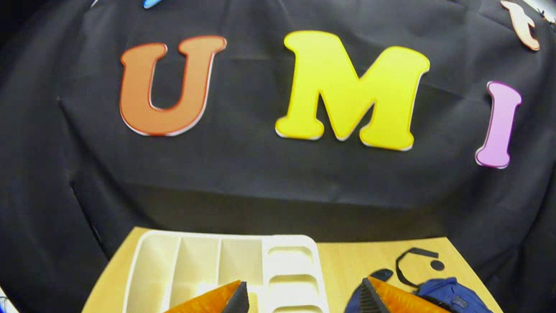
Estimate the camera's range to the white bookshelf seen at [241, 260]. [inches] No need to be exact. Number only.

17

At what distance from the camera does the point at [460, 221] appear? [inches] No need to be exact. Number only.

21

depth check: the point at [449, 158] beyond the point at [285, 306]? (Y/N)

Y.

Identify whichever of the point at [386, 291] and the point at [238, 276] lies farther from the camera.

point at [238, 276]

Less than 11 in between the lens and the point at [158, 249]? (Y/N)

N.

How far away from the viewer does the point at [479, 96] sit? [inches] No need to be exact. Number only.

17

